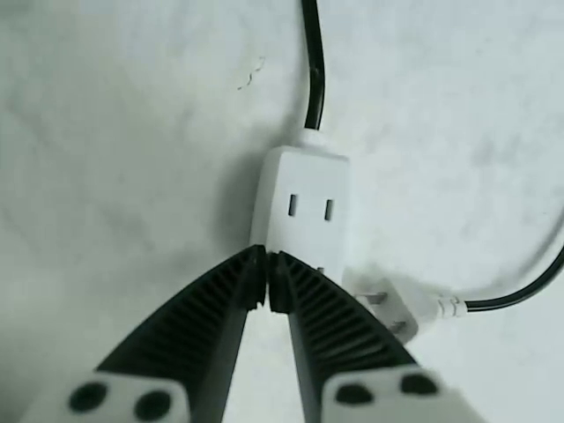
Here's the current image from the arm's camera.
Is the camera more than 14in away from the loose plug seen at (397, 311)? Write 1 for yes and 0 for no. 0
Is the camera more than 1.9in away from the point at (233, 329)? Write 1 for yes and 0 for no. 1
Is the camera more than 3in away from the table seen at (105, 133)? Write 1 for yes and 0 for no. 1
